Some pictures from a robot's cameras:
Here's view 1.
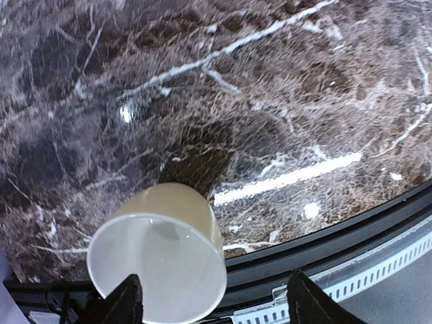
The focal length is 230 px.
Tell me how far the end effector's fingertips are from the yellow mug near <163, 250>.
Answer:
About 11.3 cm straight-line.
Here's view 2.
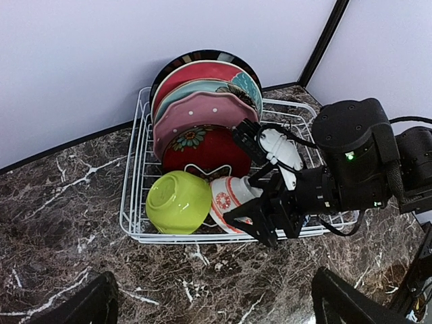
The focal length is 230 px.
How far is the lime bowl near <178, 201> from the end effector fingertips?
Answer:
I estimate 23.1 cm.
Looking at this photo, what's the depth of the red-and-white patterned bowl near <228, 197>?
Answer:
I'd estimate 34.1 cm.
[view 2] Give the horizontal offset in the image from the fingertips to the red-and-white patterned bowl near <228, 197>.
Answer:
Probably 2.3 cm to the right.
